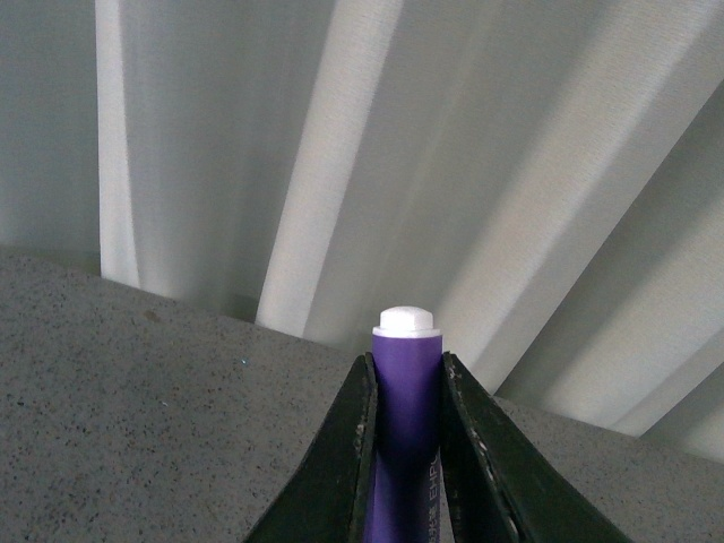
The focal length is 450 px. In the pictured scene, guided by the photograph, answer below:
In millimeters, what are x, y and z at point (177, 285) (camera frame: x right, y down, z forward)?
(-161, 7, 390)

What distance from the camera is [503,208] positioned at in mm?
343

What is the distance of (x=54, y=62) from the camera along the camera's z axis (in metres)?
0.319

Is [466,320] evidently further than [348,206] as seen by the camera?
Yes

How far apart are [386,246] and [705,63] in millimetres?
229

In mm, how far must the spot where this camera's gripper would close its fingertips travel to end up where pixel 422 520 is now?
30

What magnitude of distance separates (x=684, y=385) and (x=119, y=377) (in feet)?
1.572

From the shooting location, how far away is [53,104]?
0.336 meters

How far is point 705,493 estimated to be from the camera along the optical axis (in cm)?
41.7

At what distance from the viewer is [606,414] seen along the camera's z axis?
43.3 centimetres

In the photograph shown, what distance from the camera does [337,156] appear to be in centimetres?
29.8

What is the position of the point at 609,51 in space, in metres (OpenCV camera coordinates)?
(0.147, -0.135, 0.266)

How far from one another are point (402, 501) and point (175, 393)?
26.8 cm

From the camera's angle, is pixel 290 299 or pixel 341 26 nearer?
pixel 341 26

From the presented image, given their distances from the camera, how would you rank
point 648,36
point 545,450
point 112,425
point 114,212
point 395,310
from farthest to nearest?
point 545,450
point 114,212
point 112,425
point 648,36
point 395,310

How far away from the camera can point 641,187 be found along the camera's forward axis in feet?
1.019

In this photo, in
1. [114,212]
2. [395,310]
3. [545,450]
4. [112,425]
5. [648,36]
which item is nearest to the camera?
[395,310]

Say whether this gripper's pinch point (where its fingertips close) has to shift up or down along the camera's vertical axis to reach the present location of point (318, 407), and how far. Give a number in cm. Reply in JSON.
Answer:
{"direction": "down", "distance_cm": 7.8}

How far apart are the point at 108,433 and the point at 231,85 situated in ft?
0.785

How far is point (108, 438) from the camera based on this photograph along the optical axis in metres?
0.275

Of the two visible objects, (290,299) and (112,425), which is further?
(290,299)

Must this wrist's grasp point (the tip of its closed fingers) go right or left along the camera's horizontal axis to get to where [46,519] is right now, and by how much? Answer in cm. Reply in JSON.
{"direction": "left", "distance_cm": 17.2}

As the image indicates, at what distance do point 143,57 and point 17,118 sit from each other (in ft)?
0.468

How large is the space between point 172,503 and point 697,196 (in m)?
0.408

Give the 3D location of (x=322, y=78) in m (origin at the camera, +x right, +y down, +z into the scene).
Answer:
(-0.025, -0.126, 0.285)

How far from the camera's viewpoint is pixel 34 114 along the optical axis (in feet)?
1.107

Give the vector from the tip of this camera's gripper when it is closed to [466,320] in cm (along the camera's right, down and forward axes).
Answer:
(8.1, 1.5, 28.7)
